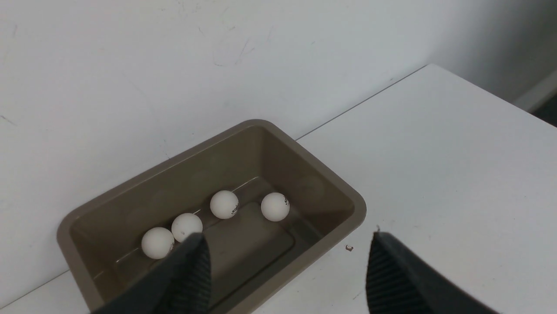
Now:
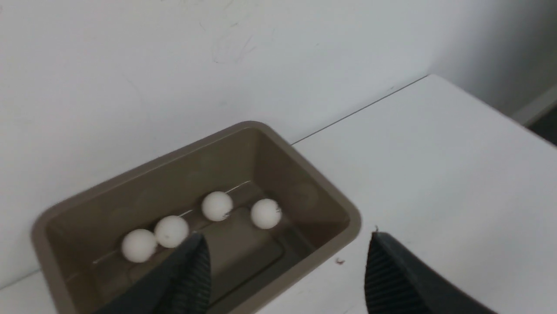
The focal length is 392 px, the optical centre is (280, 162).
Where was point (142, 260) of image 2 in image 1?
[162, 256]
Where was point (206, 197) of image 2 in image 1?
[214, 196]
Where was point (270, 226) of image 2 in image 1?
[280, 219]
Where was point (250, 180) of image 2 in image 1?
[259, 176]
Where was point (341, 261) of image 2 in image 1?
[350, 248]
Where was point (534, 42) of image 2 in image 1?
[533, 24]
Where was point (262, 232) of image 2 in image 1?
[272, 224]
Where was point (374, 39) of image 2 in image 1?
[370, 32]
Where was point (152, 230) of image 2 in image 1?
[169, 228]
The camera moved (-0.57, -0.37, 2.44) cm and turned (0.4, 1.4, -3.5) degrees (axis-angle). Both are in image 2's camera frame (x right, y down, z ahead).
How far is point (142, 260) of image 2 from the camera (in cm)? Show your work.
In image 1: (162, 256)
Lens distortion: small
With the camera's turn undone = (162, 256) rotated by (-0.4, -1.4, 3.5) degrees = (146, 252)
Shift in y = 252 - 260 = -8 px, too small to triangulate
Depth ~ 46.5 cm
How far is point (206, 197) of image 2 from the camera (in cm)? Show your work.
In image 1: (214, 196)
Lens distortion: small
With the camera's turn undone = (214, 196) rotated by (-0.4, -1.4, 3.5) degrees = (202, 195)
Shift in x = 202 - 206 = -4 px, too small to triangulate
Depth ~ 52.1 cm
